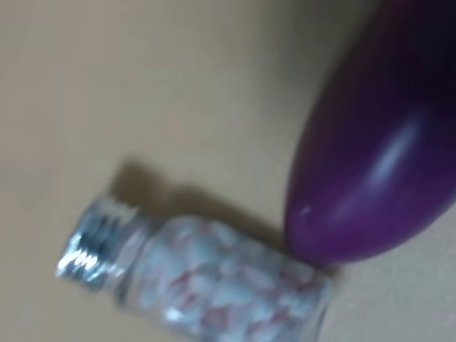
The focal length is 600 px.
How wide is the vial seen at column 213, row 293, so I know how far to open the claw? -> 0.040m
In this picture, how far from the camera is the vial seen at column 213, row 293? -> 0.191m
